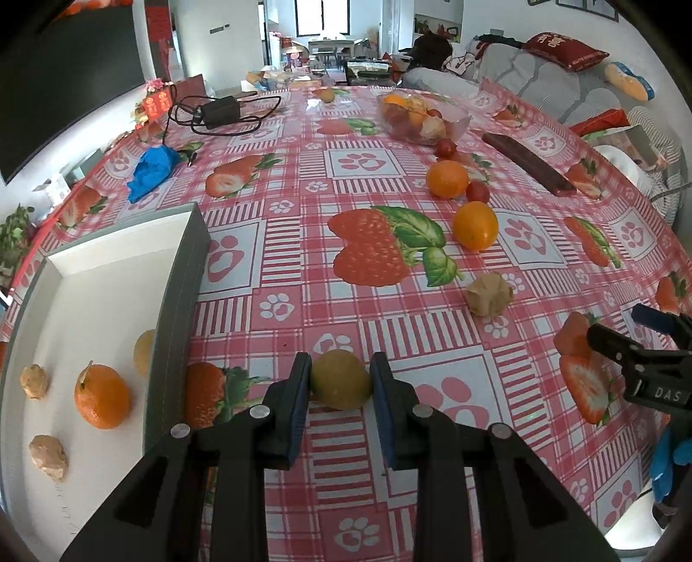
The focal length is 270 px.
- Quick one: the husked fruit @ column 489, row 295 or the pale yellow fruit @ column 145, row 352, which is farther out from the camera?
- the husked fruit
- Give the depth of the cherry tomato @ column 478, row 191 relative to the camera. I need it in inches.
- ~7.6 in
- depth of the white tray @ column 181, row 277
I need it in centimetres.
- ~13.0 cm
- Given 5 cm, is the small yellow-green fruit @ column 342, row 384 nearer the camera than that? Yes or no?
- no
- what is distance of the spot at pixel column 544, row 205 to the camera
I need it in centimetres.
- ~22.0 cm
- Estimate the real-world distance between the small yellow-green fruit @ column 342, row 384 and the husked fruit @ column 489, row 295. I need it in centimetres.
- ~9.1 cm
